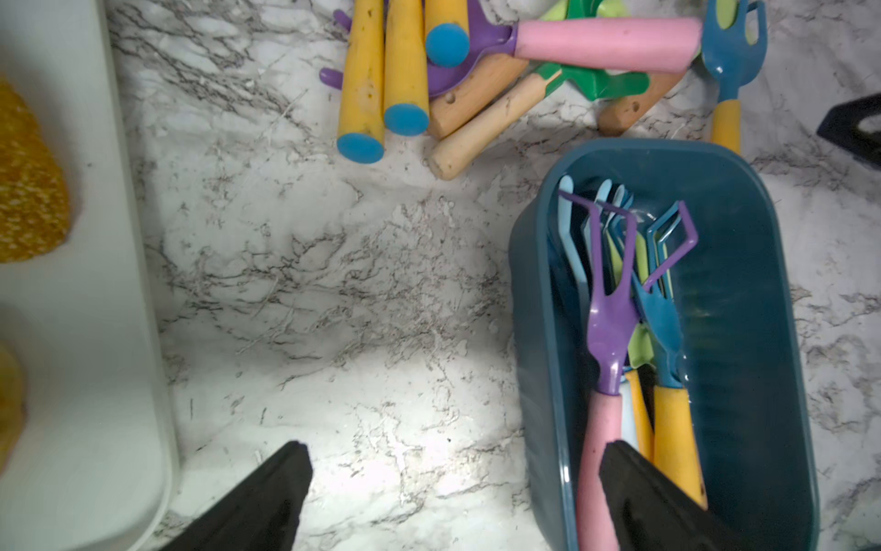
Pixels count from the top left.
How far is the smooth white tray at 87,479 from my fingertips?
~18.7 centimeters

